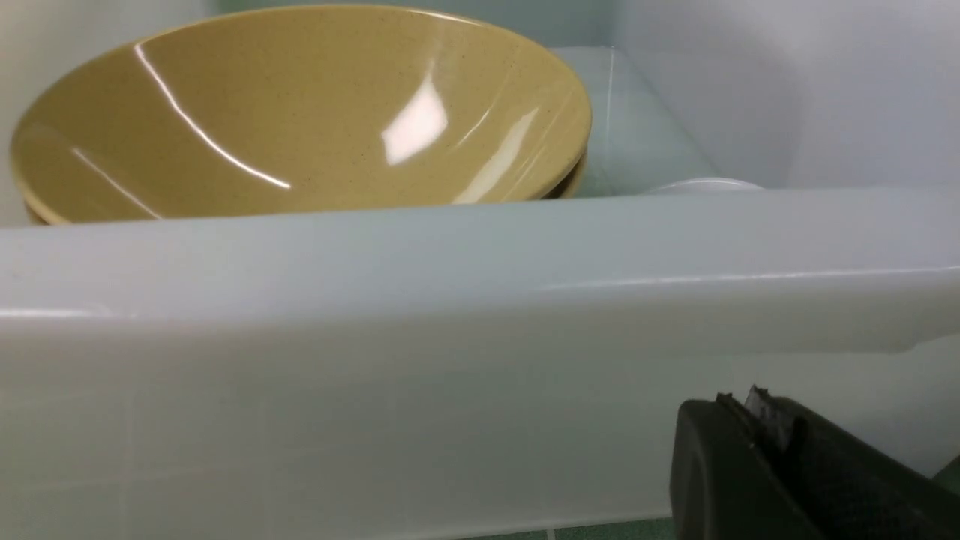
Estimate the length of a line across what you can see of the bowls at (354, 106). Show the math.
Actual size ≈ 21.9 cm
Endpoints: (18, 124), (586, 94)
Apparent size = √((586 - 18)² + (124 - 94)²) = 569 px
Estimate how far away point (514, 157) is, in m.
0.319
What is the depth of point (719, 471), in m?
0.095
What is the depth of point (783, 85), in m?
0.366
